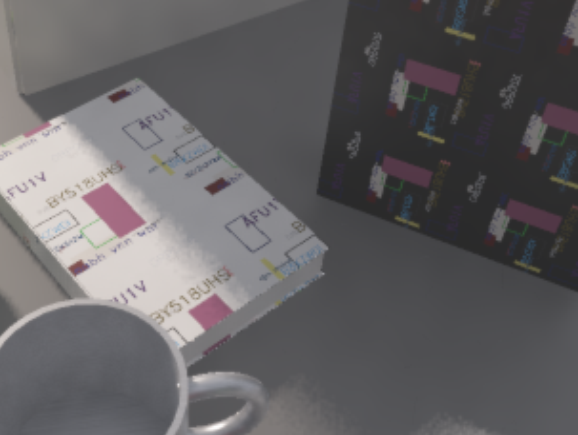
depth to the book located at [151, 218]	49.2 centimeters
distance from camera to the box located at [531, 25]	41.2 centimeters
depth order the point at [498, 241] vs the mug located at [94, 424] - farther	the point at [498, 241]
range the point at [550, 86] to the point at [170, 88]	25.9 centimeters
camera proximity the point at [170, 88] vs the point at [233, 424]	the point at [233, 424]
